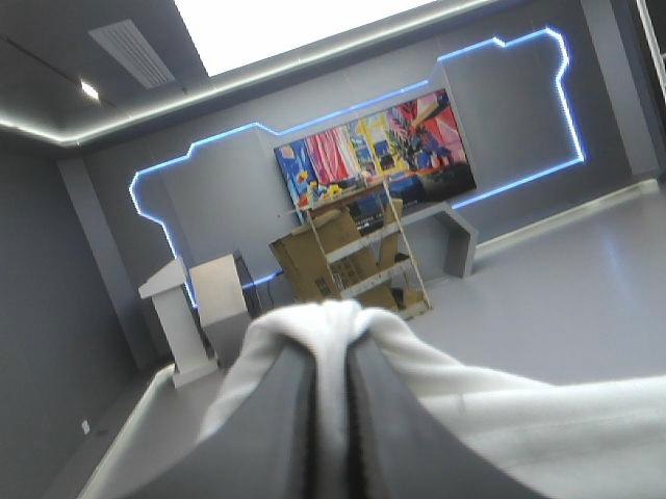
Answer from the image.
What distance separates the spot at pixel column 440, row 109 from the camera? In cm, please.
The camera is 532.7 cm from the spot at pixel column 440, row 109.
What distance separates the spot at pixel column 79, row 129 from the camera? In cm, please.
The camera is 497.1 cm from the spot at pixel column 79, row 129.
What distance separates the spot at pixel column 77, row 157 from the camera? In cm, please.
The camera is 529.0 cm from the spot at pixel column 77, row 157.
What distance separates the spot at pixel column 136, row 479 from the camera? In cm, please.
The camera is 304.5 cm from the spot at pixel column 136, row 479.
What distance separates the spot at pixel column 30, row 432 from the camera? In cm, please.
The camera is 319.2 cm from the spot at pixel column 30, row 432.
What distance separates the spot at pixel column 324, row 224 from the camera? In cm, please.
The camera is 433.6 cm from the spot at pixel column 324, row 224.
